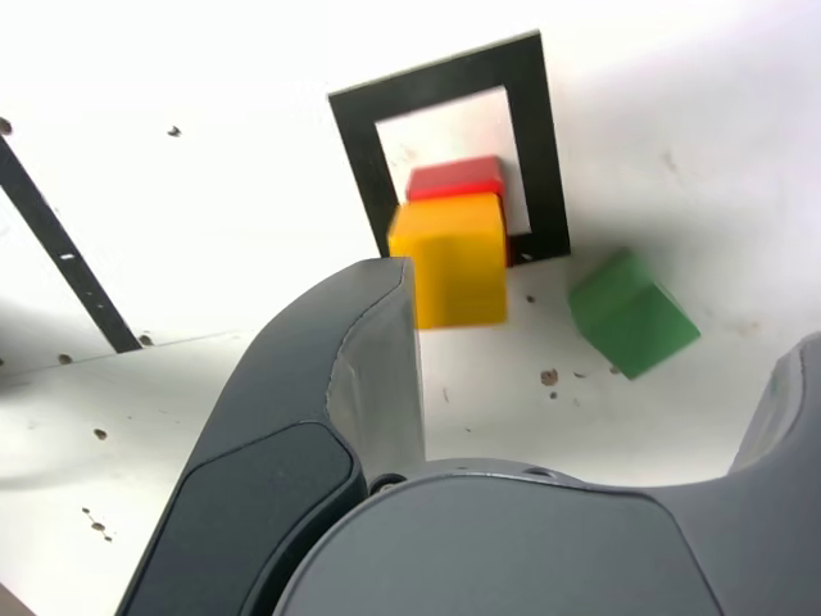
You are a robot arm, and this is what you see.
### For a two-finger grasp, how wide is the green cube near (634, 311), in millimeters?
39 mm

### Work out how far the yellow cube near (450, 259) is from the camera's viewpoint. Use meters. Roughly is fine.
0.18 m

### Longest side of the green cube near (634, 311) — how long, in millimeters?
56 mm

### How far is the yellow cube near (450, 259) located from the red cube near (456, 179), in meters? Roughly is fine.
0.05 m

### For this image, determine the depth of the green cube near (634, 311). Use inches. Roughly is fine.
9 in

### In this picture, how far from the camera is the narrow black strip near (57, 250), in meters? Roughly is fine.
0.29 m

